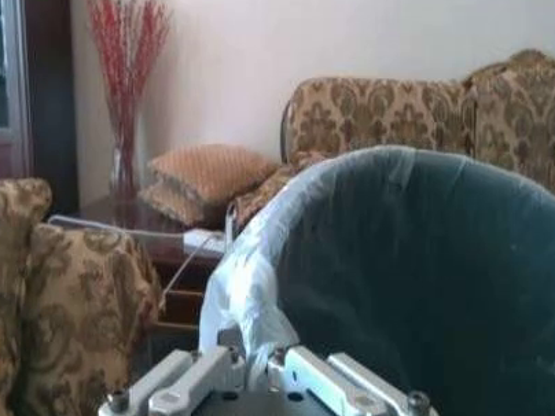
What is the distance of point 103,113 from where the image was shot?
2241 mm

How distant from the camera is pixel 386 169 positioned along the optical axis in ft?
0.840

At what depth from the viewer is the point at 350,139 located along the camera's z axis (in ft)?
5.867

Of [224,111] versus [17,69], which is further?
[224,111]

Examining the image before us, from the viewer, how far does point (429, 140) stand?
175.9 cm

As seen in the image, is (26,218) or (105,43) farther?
(105,43)

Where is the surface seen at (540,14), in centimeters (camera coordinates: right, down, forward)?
(114.0, -63.7, 205.6)

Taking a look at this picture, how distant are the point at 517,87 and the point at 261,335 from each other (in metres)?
1.968

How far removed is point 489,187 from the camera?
25.6 cm

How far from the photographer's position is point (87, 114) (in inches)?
88.48

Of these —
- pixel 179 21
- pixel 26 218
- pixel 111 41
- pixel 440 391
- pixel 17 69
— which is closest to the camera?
pixel 440 391

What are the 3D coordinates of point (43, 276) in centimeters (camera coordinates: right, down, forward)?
(-46.2, 10.1, 83.8)

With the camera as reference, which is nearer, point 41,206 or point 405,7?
point 41,206

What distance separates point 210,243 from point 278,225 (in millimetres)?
1290

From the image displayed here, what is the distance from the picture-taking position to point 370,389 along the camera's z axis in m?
0.143

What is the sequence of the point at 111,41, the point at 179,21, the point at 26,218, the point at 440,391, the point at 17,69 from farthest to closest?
the point at 179,21 > the point at 111,41 > the point at 17,69 > the point at 26,218 > the point at 440,391

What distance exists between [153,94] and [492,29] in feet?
5.243

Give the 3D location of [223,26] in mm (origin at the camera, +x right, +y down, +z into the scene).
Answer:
(-268, -667, 2148)

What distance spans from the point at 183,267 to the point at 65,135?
3.710 ft

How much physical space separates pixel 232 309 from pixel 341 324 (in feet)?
0.254

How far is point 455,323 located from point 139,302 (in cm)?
72.0

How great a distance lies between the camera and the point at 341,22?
2.111 m

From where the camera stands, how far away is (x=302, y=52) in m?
2.139
